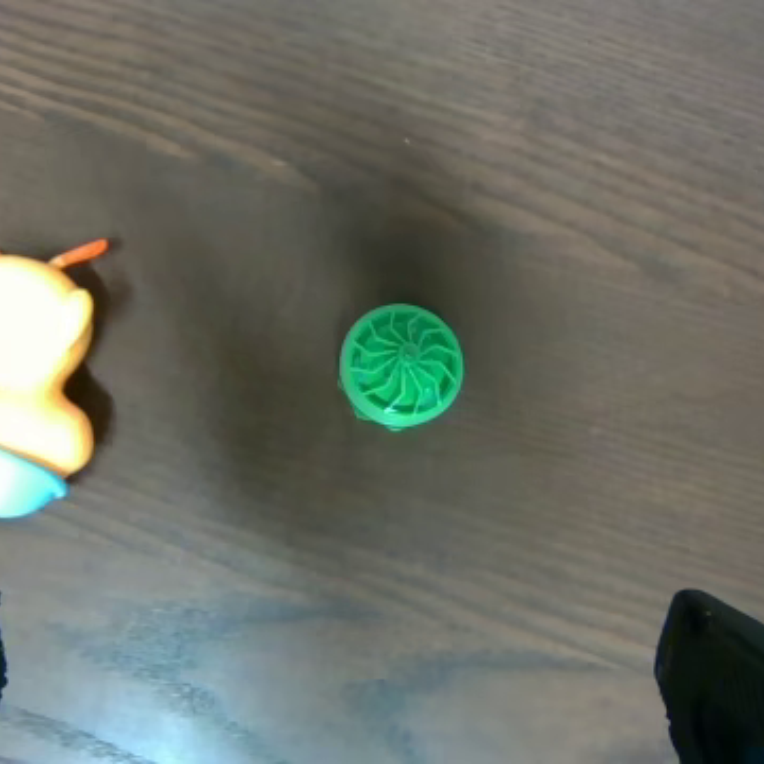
Are the gripper and the green round toy at (404, 370) aligned to within 0.03 m? Answer: no
Would the hand remain short of the yellow duck toy at (11, 442) following a 0.1 m forward move along its axis? Answer: yes
how far forward along the gripper's axis is the green round toy at (404, 370) relative to the finger tips
Give it in m. Answer: 0.185 m
Which way is the yellow duck toy at (11, 442) from the gripper, left or right? Answer: left
